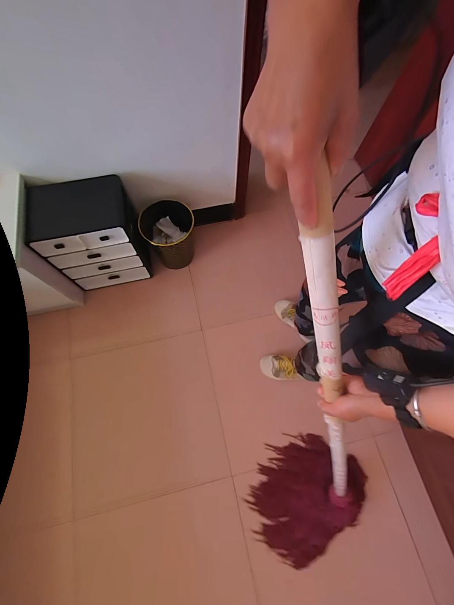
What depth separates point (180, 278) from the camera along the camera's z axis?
4.348ft

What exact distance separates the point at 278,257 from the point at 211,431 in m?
0.904

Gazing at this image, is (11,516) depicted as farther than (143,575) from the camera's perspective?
No

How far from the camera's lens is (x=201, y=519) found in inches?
54.66

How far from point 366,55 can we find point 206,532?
182.7 centimetres

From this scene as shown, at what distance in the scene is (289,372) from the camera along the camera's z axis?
1086 mm

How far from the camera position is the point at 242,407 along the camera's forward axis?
1140mm

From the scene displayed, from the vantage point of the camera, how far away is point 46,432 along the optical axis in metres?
1.207

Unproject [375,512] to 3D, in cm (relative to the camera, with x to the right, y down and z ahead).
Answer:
(67.0, 94.8, 116.3)

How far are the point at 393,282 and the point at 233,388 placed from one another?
3.295 ft

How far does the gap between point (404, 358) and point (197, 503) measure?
1481mm

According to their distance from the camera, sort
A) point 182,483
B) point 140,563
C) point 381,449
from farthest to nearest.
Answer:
point 140,563
point 381,449
point 182,483

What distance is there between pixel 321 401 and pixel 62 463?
1.280 meters

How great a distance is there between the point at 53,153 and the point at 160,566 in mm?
1804

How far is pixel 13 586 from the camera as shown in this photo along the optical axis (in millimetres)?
964

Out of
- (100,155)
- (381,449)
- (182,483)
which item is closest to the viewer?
(100,155)

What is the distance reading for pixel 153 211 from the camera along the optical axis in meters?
1.144

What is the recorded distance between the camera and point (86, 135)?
76.1cm

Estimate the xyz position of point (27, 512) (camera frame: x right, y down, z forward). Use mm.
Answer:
(-808, 851, 1046)

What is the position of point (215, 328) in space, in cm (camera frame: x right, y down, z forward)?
(-5.5, 12.4, 121.0)

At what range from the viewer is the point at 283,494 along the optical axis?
0.973 meters

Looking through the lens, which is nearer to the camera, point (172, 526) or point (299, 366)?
point (299, 366)

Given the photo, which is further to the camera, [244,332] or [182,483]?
[244,332]
